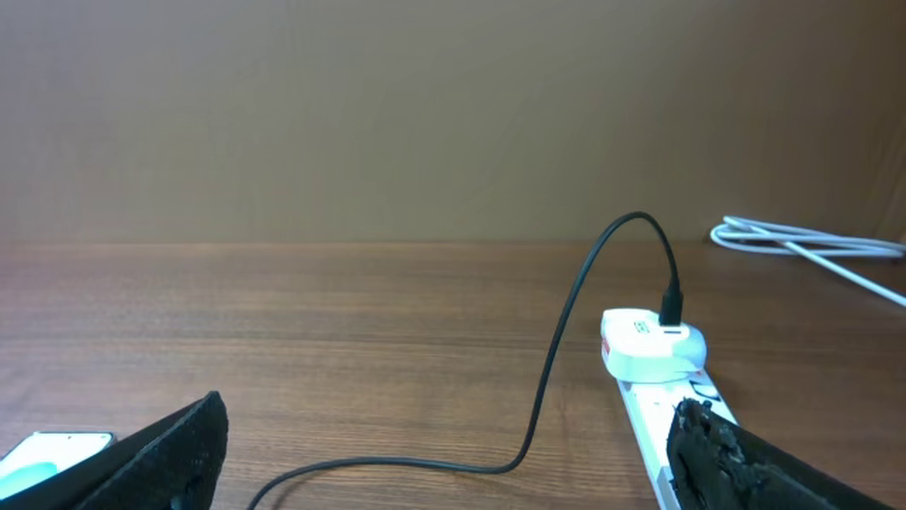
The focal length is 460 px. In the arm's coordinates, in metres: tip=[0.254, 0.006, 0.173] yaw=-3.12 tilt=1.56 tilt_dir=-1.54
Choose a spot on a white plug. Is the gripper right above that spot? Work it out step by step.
White plug: at (653, 353)
Going straight down, the gripper lands: below the image
Offset right in the image ≈ 0.137 m
Offset up in the image ≈ 0.189 m
Image right, in the arm's axes = (cos(yaw), sin(yaw)) = (cos(-3.12), sin(-3.12)) = (-1.000, -0.022)
Image up, in the arm's axes = (-sin(yaw), cos(yaw)) = (0.022, -1.000)
Move = offset right · image right + offset up · image up = 0.137 · (-1.000, -0.022) + 0.189 · (0.022, -1.000) = (-0.133, -0.192) m
New position = tip + move = (0.254, 0.006) + (-0.133, -0.192) = (0.121, -0.186) m
Length of the move = √((-0.133)² + (-0.192)²) = 0.234 m
Lined up (within 0.02 m)? 0.234 ≥ 0.02, so no
